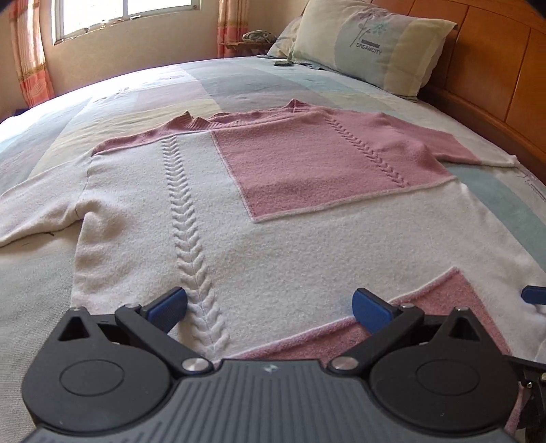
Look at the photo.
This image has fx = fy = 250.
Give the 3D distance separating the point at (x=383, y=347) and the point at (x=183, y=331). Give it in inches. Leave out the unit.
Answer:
4.4
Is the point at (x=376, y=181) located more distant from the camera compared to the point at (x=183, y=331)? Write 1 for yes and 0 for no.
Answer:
1
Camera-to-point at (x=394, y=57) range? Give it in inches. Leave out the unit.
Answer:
23.5
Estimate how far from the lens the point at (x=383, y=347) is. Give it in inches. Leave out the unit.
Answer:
2.6
